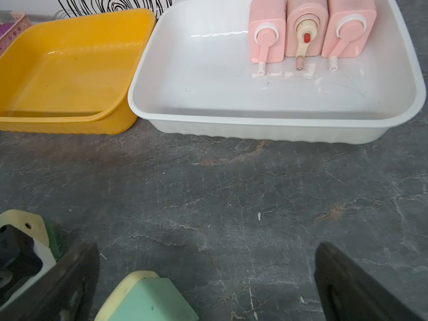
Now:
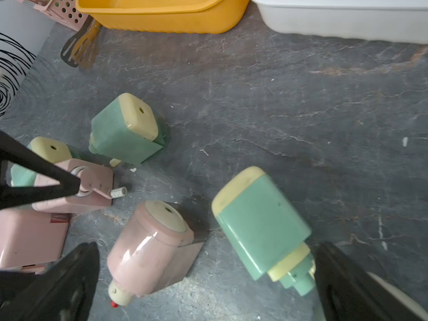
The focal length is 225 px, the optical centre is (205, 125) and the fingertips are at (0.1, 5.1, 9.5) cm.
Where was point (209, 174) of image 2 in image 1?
[107, 281]
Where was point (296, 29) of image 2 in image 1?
[176, 131]
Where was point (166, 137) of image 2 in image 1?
[61, 247]
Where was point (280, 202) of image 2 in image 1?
[153, 306]
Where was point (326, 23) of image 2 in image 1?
[194, 128]
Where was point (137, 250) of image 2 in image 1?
out of view
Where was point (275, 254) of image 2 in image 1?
out of view
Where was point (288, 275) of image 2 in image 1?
out of view
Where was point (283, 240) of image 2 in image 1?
out of view
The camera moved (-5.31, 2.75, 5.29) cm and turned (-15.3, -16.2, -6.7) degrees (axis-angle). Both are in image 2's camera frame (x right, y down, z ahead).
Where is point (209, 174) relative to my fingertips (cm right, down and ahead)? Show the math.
In image 1: (107, 281)
Lens distortion: small
Without the rotation = (107, 281) rotated by (15.3, 16.2, 6.7) degrees = (172, 190)
Parallax in x = 172 - 209 = -37 px
Pixels from centre = 172 - 205 = -33 px
Depth = (focal length * move right - pixels from centre * move ahead) / parallax = (225 * (-5.31) - (-33) * 5.29) / (-37) = (-1194.75 - (-174.57)) / (-37) = -1020.18 / (-37) = 27.6 cm
Right of the camera ~ 0.5 cm
Down from the camera ~ 5.6 cm
Offset = (right, down, depth) - fingertips = (0.5, 5.6, 27.6) - (0.1, 5.1, 9.5) = (0.4, 0.5, 18.1) cm
Between the fingers? no
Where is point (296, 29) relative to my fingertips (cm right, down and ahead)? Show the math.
In image 1: (176, 131)
Lens distortion: small
Without the rotation = (176, 131) rotated by (15.3, 16.2, 6.7) degrees = (244, 70)
Parallax in x = 244 - 296 = -52 px
Pixels from centre = 244 - 205 = 39 px
Depth = (focal length * move right - pixels from centre * move ahead) / parallax = (225 * (-5.31) - 39 * 5.29) / (-52) = (-1194.75 - 206.31) / (-52) = -1401.06 / (-52) = 26.9 cm
Right of the camera ~ 10.9 cm
Down from the camera ~ -10.7 cm
Offset = (right, down, depth) - fingertips = (10.9, -10.7, 26.9) - (0.1, 5.1, 9.5) = (10.8, -15.8, 17.4) cm
Between the fingers? no
